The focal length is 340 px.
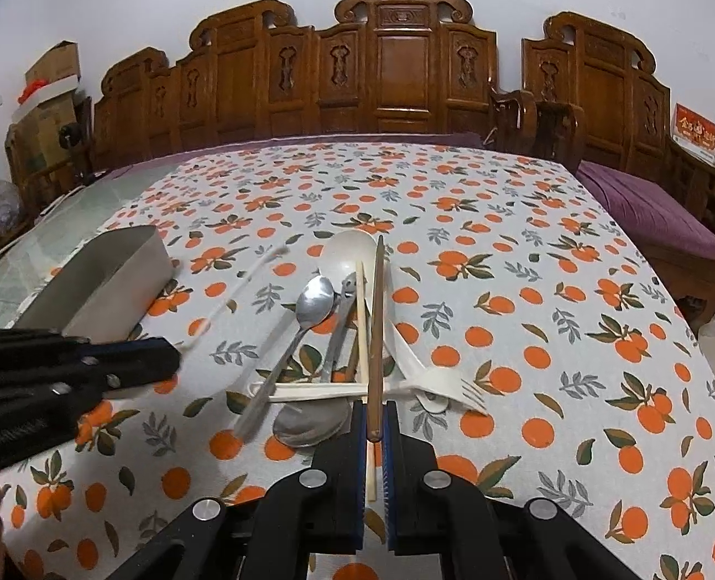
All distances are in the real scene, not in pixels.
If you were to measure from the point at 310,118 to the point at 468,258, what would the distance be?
118.3cm

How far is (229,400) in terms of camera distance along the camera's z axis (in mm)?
202

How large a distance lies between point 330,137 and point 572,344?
116.8 centimetres

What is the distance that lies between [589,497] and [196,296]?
340mm

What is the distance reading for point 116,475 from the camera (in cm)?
15.4

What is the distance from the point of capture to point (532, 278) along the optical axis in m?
0.28

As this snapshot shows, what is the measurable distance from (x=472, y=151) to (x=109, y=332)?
2.157ft

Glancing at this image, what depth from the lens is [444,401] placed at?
191 mm

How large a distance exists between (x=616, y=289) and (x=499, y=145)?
768 millimetres

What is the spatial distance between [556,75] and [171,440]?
1504 mm

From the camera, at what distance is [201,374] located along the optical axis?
21.9 cm

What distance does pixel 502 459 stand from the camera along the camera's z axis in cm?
15.9

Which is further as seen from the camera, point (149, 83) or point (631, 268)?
point (149, 83)

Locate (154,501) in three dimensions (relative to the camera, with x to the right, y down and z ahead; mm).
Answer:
(-121, 118, 144)

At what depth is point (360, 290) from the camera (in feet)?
0.87

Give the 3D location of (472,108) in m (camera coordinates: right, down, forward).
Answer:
(0.417, -0.697, 1.102)

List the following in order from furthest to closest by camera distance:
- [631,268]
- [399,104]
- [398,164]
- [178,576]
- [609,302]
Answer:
[399,104] > [398,164] > [631,268] > [609,302] > [178,576]

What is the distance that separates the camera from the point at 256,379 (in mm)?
215

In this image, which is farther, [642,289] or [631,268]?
[631,268]

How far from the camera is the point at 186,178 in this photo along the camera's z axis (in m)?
0.61

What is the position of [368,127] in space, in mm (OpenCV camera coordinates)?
(34, -635, 1216)

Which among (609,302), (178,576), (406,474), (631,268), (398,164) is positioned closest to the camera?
(178,576)

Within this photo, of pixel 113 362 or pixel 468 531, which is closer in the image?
pixel 468 531
